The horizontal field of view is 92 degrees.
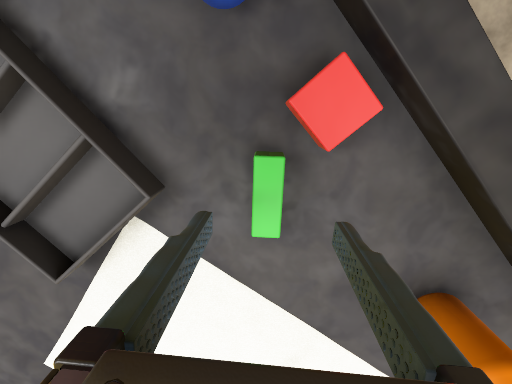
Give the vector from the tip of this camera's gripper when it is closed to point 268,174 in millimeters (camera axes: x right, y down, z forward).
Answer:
(-1, -39, 38)

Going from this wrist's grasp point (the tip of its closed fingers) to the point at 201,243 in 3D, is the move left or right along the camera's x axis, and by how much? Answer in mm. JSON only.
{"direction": "left", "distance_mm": 41}

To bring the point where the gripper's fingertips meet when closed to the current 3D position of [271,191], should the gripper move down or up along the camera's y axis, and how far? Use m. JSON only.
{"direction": "up", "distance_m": 0.024}

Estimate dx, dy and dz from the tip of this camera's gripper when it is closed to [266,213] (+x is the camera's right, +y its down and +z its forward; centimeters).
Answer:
(-0.2, -0.5, 4.8)

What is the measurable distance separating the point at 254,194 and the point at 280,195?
2.2cm

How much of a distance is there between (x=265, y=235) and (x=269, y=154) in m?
0.07

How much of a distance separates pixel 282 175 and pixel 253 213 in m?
0.04

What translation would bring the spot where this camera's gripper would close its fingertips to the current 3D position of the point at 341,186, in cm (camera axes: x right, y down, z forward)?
(7.0, -2.9, 6.7)

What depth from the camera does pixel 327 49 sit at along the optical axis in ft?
0.66

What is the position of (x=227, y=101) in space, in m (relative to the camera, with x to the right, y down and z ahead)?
(-0.025, -0.079, 0.215)

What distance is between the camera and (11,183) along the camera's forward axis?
0.789 ft

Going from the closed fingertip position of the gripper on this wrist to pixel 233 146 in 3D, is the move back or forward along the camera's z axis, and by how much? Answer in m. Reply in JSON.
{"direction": "forward", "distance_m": 0.060}

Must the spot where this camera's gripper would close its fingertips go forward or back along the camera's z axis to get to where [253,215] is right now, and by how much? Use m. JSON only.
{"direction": "forward", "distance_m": 0.049}

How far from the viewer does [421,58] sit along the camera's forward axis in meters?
0.17

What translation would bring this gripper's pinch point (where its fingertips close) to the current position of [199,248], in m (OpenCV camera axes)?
(-0.042, 0.007, -0.032)

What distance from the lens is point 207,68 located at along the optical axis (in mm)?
208

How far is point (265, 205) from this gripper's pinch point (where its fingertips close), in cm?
4.8

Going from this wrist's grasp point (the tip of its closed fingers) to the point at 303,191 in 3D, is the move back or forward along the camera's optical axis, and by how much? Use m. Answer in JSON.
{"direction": "forward", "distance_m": 0.070}

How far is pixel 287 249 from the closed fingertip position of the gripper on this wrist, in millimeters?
98

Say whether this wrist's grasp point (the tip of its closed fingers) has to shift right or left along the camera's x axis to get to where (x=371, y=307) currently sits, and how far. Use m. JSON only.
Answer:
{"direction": "right", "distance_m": 0.036}
